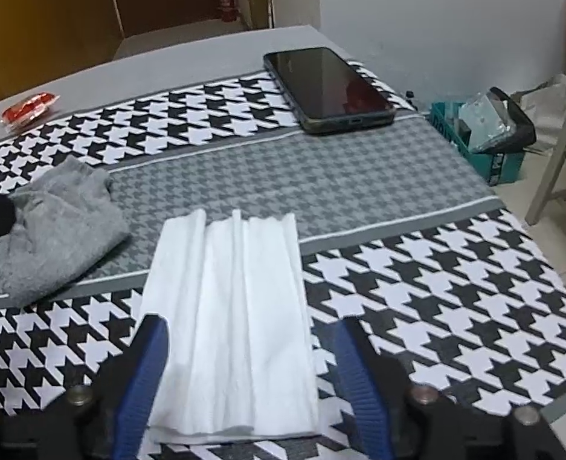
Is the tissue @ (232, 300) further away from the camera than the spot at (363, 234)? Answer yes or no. No
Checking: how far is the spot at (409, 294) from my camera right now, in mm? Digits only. 171
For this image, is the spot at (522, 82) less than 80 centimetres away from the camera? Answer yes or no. No
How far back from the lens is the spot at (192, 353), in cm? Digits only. 14.9
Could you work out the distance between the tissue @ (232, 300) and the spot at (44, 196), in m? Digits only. 0.145
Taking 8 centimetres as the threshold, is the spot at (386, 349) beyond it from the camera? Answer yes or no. Yes
